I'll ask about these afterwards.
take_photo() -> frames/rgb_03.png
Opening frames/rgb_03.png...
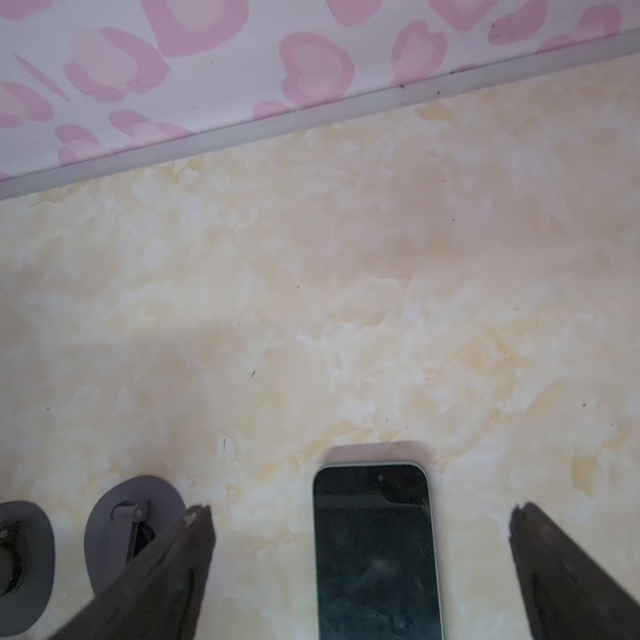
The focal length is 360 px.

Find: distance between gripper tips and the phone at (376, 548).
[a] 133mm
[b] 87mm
a
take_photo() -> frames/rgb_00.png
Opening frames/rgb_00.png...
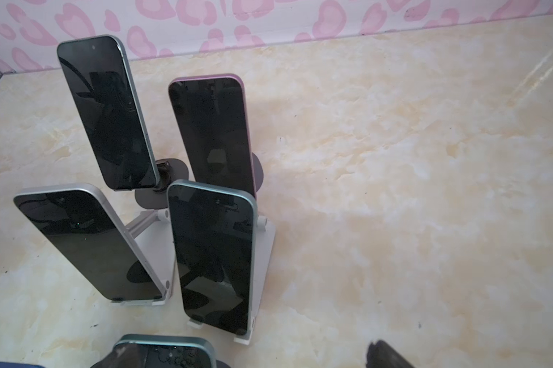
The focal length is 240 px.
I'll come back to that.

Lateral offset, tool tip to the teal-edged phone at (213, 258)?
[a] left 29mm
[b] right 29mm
a
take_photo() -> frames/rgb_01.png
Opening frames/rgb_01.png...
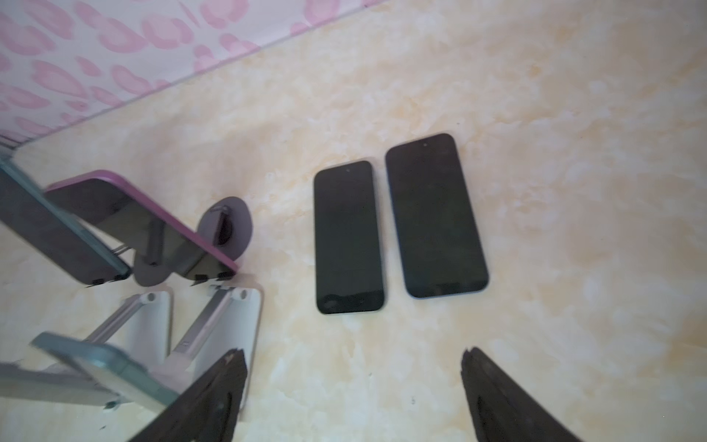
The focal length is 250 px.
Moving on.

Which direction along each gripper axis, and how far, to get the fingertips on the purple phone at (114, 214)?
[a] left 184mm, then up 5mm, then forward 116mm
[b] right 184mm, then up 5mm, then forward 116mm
a
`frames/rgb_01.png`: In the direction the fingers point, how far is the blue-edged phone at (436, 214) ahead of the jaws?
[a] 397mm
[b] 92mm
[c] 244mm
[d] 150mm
d
